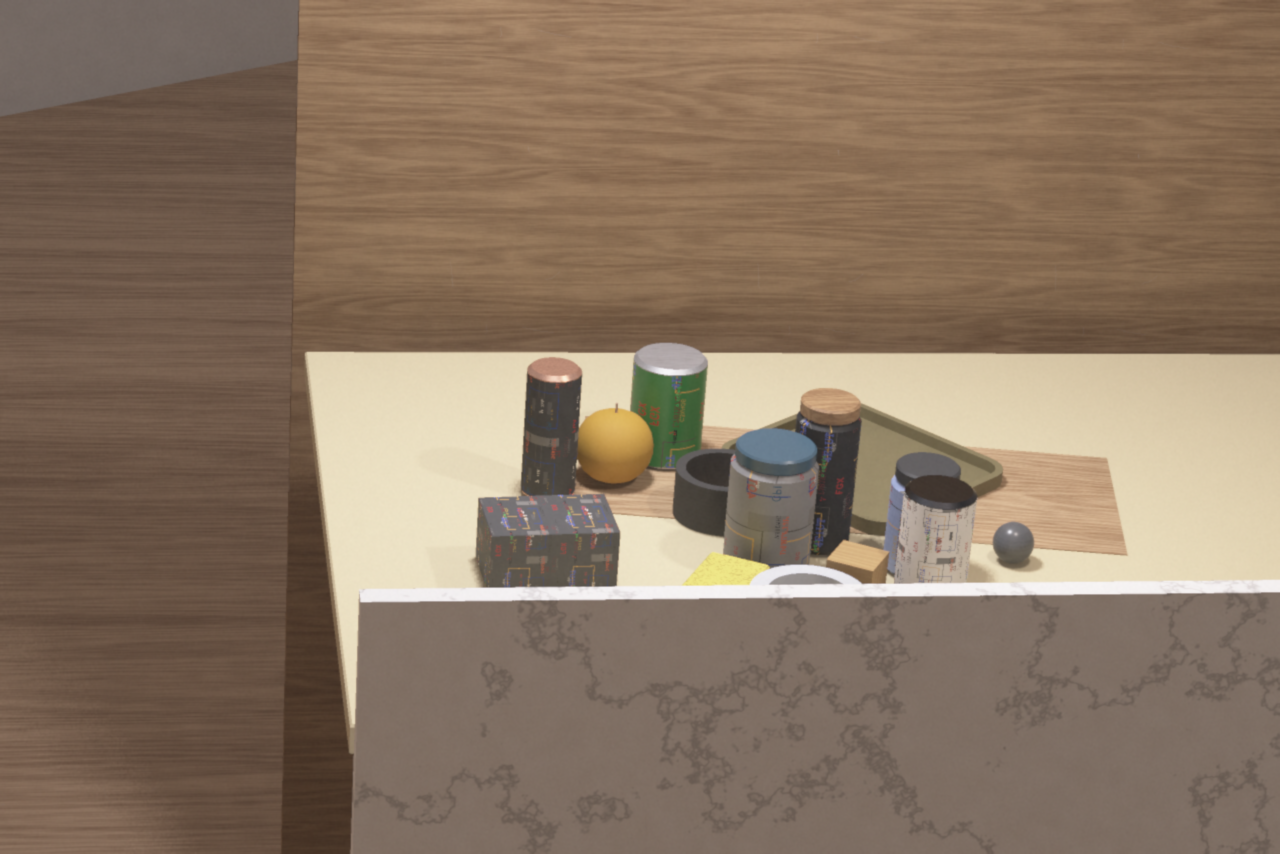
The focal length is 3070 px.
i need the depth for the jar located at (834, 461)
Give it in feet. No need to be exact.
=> 9 feet.
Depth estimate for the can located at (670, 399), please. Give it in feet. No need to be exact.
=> 10 feet.
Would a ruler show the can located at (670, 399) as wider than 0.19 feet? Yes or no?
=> Yes.
